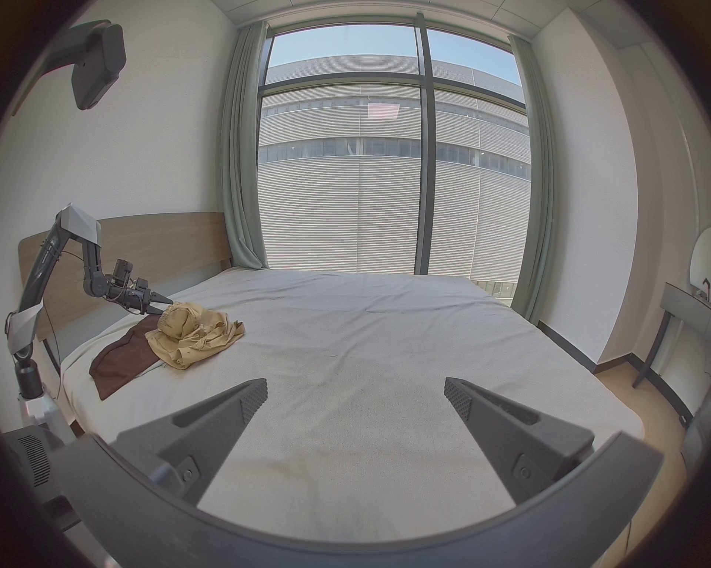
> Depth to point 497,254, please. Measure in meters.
roughly 1.36 m
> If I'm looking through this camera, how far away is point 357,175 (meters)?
roughly 1.37 m
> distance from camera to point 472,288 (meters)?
roughly 1.14 m
